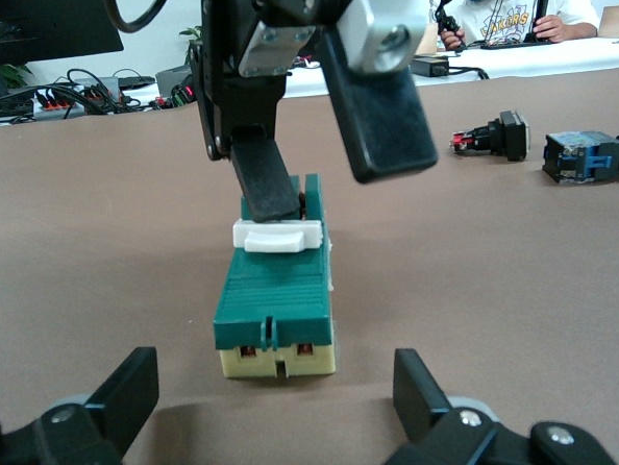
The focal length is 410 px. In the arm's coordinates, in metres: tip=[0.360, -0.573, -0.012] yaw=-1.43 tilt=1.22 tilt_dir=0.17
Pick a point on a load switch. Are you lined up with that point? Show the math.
Load switch: at (275, 295)
Spot straight below the gripper: (276, 372)
Offset right in the picture: about 0.003 m
Offset up in the picture: about 0.007 m
Picture right, in the arm's axes = (cos(yaw), sin(yaw)) = (cos(-1.43), sin(-1.43)) = (0.140, -0.990)
Picture up, in the arm's axes = (-sin(yaw), cos(yaw)) = (0.990, 0.140)
Move = offset right * picture right + offset up * picture up = 0.003 * (0.140, -0.990) + 0.007 * (0.990, 0.140) = (0.007, -0.002) m
New position = tip + move = (0.360, -0.573) + (0.007, -0.002) = (0.367, -0.575) m
Distance to move = sqrt(0.007^2 + (-0.002)^2) = 0.007 m
Lined up (within 0.02 m)? 0.007 < 0.02, so yes
